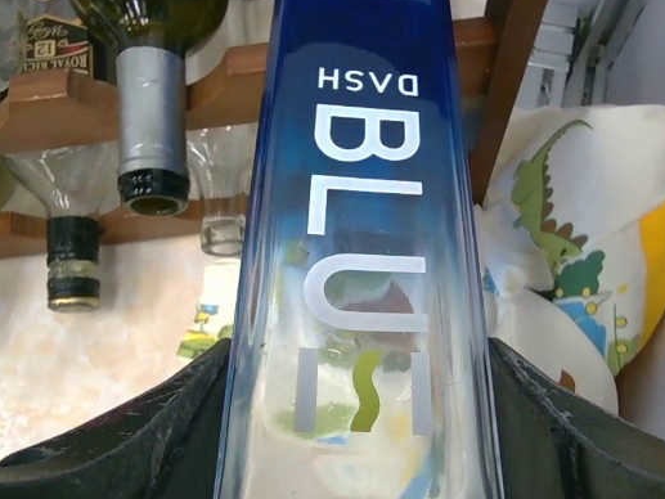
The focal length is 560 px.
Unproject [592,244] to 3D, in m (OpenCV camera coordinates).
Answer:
(0.122, -0.002, 0.251)

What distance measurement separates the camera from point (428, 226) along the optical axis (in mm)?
138

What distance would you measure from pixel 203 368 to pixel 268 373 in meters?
0.014

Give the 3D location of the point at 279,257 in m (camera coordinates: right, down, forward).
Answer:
(-0.012, 0.002, 0.132)

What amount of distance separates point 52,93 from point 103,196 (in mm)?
115

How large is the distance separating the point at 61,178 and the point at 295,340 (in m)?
0.289

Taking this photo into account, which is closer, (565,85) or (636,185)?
(636,185)

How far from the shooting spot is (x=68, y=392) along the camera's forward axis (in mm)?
358

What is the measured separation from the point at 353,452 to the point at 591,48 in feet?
1.482

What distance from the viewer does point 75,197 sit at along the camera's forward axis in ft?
1.174

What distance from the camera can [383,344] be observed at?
0.398 feet

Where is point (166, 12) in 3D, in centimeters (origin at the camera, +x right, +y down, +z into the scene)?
(-7.2, -10.4, 25.6)

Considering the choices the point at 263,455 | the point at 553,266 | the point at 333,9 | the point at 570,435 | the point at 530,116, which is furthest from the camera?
the point at 530,116

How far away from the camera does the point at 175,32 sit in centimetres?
25.8

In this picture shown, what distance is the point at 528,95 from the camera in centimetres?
43.4

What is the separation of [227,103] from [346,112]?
0.124 m

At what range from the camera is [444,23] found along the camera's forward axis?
0.585 feet

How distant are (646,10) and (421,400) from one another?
16.85 inches

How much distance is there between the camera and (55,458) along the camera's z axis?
7.5cm

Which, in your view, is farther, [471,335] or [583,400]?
[471,335]

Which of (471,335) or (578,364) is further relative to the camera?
(578,364)

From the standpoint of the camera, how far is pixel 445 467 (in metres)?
0.109

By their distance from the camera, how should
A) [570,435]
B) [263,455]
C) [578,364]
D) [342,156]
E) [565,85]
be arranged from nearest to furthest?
1. [570,435]
2. [263,455]
3. [342,156]
4. [578,364]
5. [565,85]
